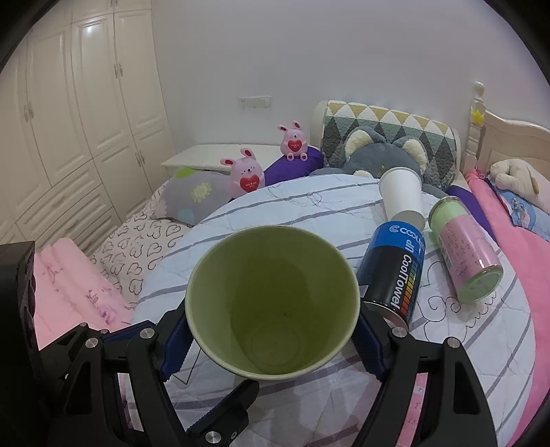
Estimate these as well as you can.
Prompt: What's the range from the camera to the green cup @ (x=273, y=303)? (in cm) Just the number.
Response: 14.5

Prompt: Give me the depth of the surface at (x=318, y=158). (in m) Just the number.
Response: 0.888

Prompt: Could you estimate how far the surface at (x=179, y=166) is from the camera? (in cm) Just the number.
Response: 127.5

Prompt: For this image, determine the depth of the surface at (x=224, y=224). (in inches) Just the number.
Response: 12.0

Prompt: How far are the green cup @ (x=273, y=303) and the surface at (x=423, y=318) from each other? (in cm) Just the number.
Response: 15.8

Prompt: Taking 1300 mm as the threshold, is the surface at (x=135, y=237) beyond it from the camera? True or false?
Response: False

